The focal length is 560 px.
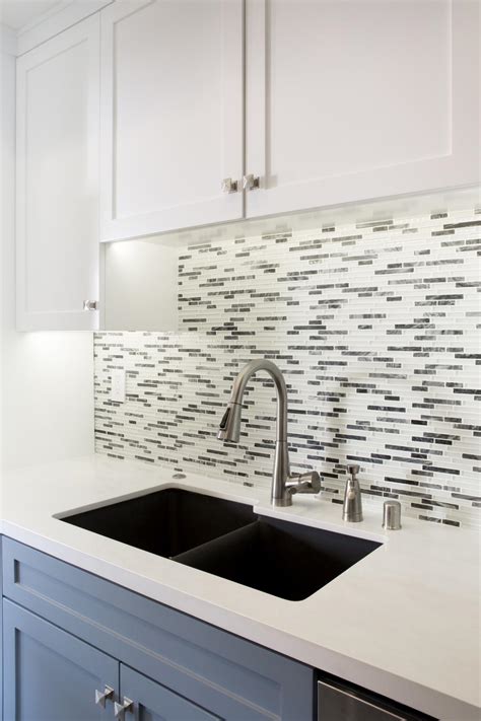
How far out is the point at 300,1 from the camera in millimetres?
1201

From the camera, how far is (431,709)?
0.74 metres

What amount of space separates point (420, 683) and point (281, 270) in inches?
44.7

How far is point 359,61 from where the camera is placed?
1.12 meters

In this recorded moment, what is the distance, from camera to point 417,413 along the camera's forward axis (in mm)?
1372

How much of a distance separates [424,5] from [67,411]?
1732 millimetres

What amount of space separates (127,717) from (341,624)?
0.56m

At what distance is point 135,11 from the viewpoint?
1.56 meters

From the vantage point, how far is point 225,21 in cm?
132

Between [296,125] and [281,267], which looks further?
[281,267]

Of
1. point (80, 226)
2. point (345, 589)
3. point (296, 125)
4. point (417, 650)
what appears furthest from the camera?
point (80, 226)

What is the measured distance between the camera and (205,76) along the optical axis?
4.51ft

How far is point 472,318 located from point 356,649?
2.59 ft

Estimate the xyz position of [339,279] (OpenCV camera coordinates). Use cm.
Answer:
(27, -22, 151)

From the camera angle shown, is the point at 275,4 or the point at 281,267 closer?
the point at 275,4

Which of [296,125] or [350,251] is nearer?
[296,125]

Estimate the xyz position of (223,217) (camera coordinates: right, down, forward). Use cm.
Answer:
(-4, -34, 133)

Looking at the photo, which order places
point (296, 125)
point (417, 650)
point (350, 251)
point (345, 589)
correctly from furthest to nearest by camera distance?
point (350, 251) > point (296, 125) > point (345, 589) > point (417, 650)

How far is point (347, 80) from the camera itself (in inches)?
44.7

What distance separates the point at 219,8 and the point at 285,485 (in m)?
1.20

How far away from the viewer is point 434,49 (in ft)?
3.34

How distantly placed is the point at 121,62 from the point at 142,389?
1.06 m

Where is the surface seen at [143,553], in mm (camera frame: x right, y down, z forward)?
(-209, 415, 1196)
